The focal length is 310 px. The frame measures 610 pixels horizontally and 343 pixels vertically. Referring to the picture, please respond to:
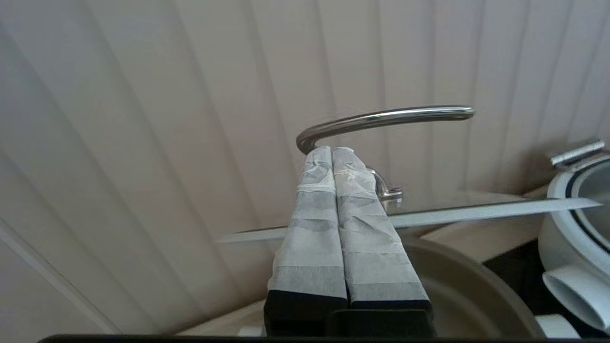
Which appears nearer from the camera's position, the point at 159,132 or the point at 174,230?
the point at 159,132

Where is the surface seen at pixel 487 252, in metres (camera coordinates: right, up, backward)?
(0.335, -0.142, -0.563)

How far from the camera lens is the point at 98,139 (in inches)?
13.44

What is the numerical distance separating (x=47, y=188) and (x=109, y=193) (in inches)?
2.39

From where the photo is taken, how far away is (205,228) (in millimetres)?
451

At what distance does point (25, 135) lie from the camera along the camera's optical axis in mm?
317

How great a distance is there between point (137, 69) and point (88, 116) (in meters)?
0.07

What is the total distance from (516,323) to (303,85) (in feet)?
1.26

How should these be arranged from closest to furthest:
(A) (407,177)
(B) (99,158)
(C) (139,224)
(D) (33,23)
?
(D) (33,23) → (B) (99,158) → (C) (139,224) → (A) (407,177)

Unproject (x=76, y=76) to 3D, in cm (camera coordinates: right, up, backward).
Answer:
(-22.8, 9.8, -30.5)

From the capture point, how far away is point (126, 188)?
380 millimetres

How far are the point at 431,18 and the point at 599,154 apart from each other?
0.41 m

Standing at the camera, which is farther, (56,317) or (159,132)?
(56,317)

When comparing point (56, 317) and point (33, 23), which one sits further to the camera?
point (56, 317)

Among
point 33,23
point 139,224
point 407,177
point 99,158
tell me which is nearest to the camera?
point 33,23

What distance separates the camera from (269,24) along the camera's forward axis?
0.34m

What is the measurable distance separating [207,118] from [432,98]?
32.0 cm

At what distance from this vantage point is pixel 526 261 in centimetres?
53.5

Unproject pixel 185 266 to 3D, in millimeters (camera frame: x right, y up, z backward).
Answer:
(-184, -141, -475)

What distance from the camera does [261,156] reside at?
16.53 inches

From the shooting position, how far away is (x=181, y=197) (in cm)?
41.2

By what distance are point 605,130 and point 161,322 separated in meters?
0.92

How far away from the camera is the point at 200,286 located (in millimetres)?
507
